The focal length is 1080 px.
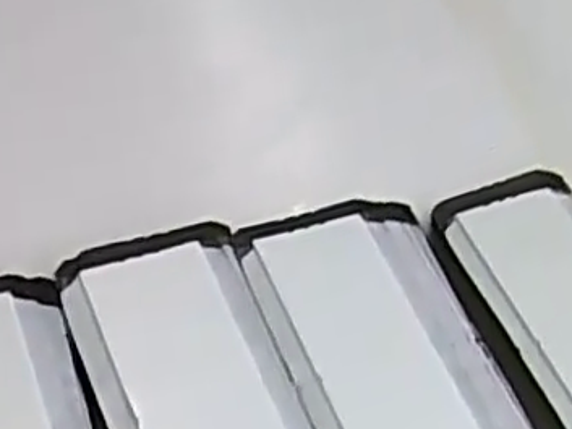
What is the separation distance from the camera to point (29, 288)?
0.447 metres

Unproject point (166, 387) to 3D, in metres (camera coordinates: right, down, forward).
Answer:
(-0.046, 0.066, 0.417)

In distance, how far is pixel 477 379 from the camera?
0.444 meters

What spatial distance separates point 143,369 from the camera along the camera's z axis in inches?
16.63

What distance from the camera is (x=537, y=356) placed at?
446 mm

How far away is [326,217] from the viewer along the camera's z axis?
484mm

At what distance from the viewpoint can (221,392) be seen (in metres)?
0.417

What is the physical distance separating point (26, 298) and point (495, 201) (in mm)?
215

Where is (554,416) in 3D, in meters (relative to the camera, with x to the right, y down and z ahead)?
(0.109, 0.082, 0.435)

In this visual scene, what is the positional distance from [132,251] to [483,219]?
0.160 metres

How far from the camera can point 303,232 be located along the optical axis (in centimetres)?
47.9

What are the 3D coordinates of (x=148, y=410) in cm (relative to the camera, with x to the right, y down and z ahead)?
(-5.2, 7.4, 41.3)

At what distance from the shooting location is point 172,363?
423mm

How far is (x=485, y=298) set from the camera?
1.540 feet
